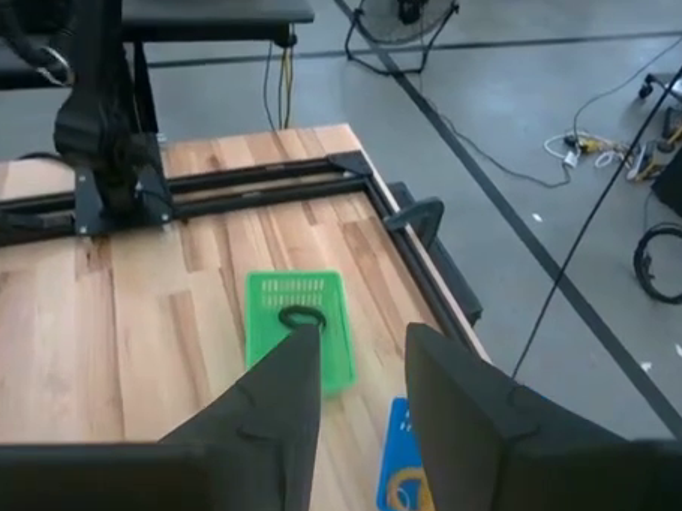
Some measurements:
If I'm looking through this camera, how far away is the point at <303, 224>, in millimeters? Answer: Roughly 725 millimeters from the viewpoint.
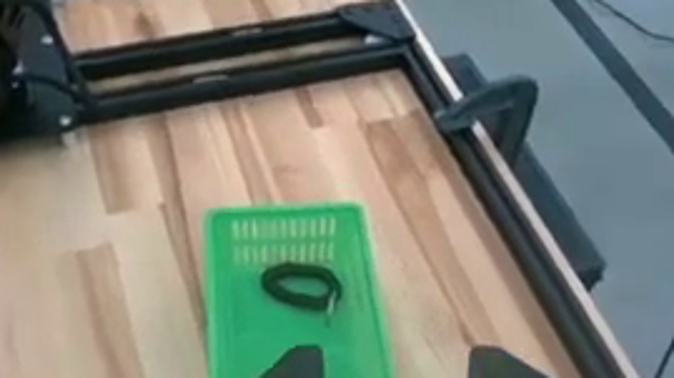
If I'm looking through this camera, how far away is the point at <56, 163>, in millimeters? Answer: Roughly 671 millimeters from the viewpoint.
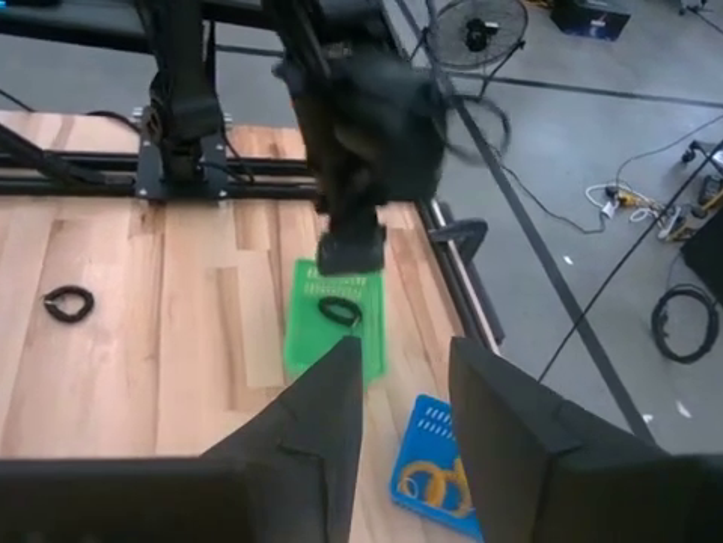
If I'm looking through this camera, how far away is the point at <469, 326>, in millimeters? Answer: Roughly 669 millimeters from the viewpoint.
